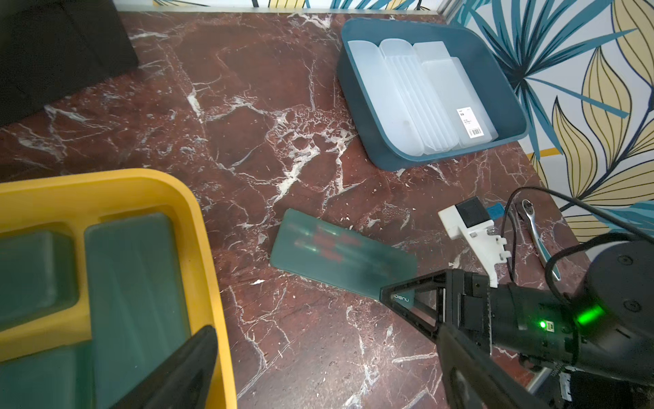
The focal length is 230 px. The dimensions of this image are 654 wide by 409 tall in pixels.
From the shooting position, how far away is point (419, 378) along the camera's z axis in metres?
0.304

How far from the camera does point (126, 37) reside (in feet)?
0.890

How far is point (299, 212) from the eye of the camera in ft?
0.994

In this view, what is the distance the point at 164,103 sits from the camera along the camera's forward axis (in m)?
0.308

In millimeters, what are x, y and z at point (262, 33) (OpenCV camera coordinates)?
(-112, -277, 398)

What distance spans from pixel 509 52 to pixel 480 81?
0.165 meters

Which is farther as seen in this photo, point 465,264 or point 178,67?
point 465,264

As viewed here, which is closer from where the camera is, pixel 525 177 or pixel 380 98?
pixel 380 98

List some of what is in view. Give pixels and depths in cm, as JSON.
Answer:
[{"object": "dark green pencil case", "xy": [339, 254], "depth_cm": 30.0}]

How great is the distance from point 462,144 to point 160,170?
0.454 metres

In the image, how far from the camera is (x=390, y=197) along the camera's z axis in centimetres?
37.8

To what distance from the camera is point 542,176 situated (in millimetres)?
572

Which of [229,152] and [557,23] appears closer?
[229,152]

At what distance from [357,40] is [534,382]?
59.0 cm

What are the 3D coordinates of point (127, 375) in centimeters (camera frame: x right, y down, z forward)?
(-16.9, 13.7, 19.4)

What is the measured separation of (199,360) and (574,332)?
0.889 ft

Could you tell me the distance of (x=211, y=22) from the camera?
1.219ft

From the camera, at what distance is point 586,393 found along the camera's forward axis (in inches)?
13.09
